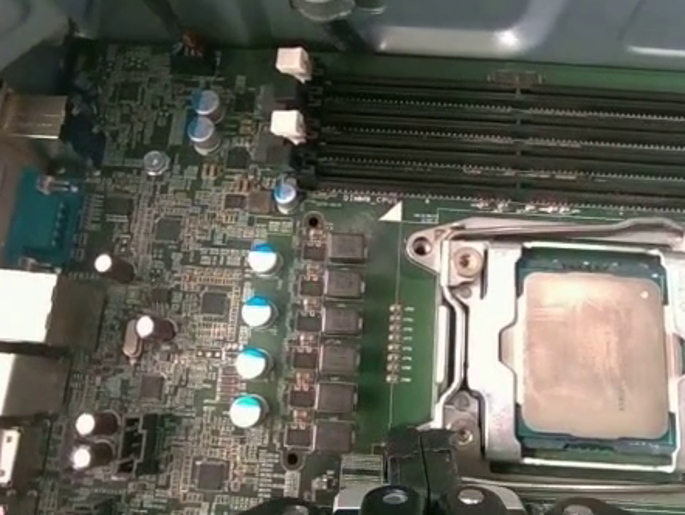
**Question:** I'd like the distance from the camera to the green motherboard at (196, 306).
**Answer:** ~180 millimetres.

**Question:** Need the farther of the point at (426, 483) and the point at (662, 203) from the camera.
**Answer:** The point at (662, 203).

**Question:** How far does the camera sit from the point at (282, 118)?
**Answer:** ~170 millimetres.

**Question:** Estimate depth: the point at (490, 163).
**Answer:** ~182 millimetres.

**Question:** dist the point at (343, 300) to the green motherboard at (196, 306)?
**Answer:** ~42 millimetres.

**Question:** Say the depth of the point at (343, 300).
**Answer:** ~175 millimetres.

